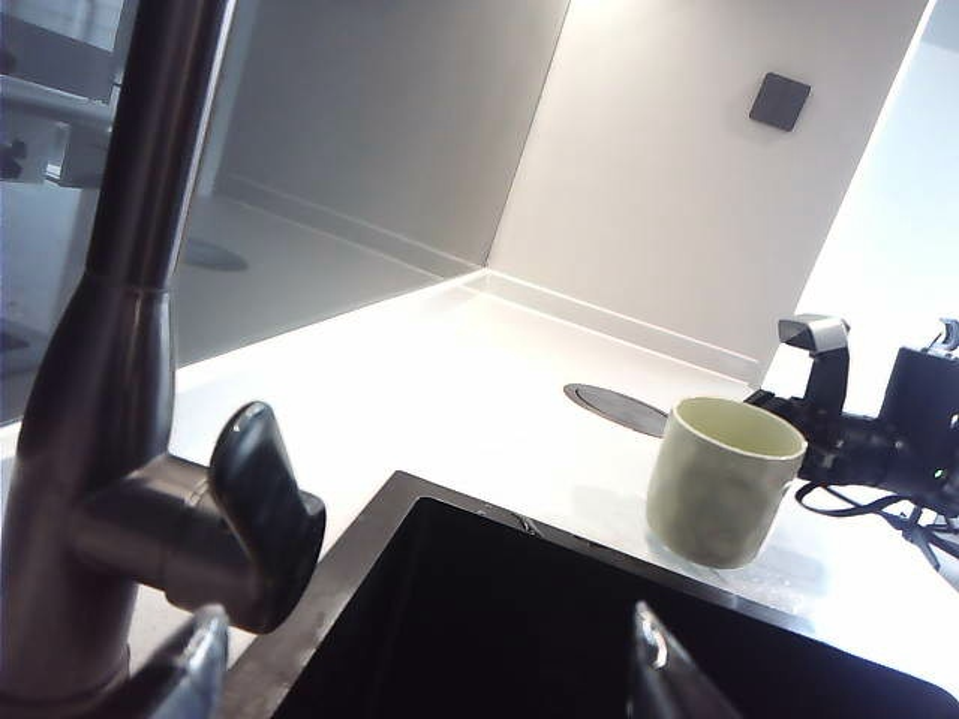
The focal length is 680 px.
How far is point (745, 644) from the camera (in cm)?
43.3
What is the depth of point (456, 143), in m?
0.85
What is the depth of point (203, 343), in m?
0.43
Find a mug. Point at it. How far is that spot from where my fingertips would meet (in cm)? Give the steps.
Where the fingertips would meet: at (425, 633), depth ≈ 9.5 cm
Mug: at (722, 481), depth ≈ 44.7 cm
Ahead = object depth - fingertip depth = 44.7 - 9.5 = 35.2 cm
Right of the fingertips ≈ 16.0 cm
Down from the fingertips ≈ 4.1 cm
Total distance = sqrt(ahead^2 + right^2 + down^2) = sqrt(35.2^2 + 16.0^2 + 4.1^2) = 38.9 cm
